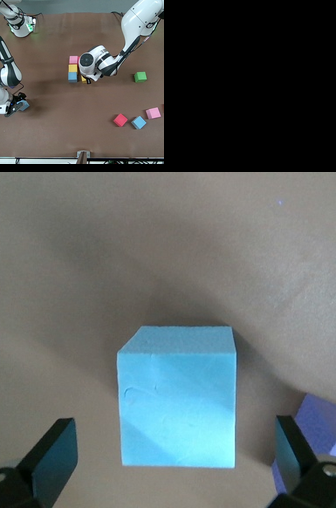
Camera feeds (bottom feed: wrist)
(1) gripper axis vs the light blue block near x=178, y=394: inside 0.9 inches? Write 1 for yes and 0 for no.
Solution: 1
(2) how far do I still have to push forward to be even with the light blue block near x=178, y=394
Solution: Still 0.3 inches.
